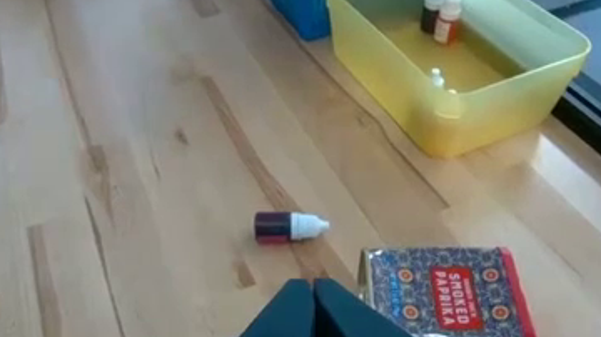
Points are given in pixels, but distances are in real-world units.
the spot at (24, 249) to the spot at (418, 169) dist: 0.284m
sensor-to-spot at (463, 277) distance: 0.288m
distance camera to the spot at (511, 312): 0.271m
